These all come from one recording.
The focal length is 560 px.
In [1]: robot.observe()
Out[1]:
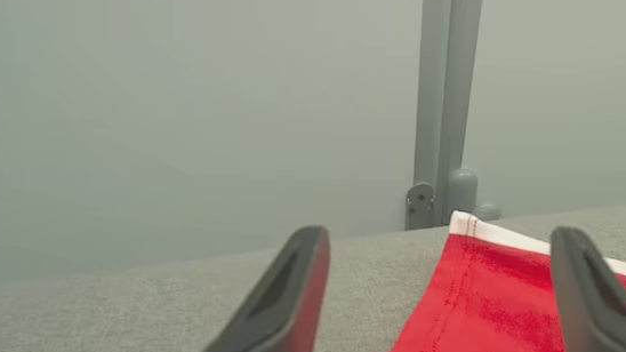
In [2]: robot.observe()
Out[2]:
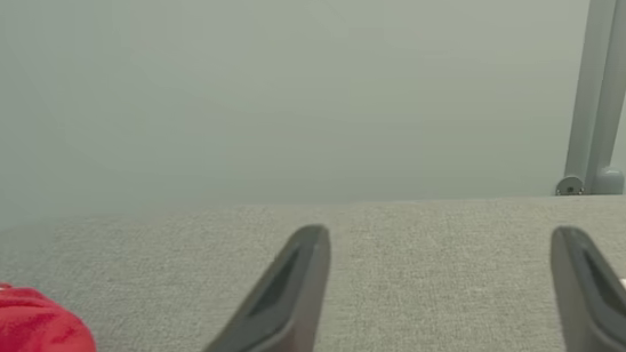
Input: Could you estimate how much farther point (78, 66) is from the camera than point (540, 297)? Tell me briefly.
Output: Approximately 414 mm.
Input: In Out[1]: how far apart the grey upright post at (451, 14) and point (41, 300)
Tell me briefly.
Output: Roughly 457 mm.
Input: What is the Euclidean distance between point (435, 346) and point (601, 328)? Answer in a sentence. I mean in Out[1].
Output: That's roughly 180 mm.
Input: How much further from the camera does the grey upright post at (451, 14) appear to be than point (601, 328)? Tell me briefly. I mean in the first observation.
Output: Around 513 mm deeper.
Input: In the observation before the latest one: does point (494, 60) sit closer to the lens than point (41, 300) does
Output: No.
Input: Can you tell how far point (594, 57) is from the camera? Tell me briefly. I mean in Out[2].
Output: Depth: 624 mm.
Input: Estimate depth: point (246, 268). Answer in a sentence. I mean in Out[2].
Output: I'd estimate 340 mm.
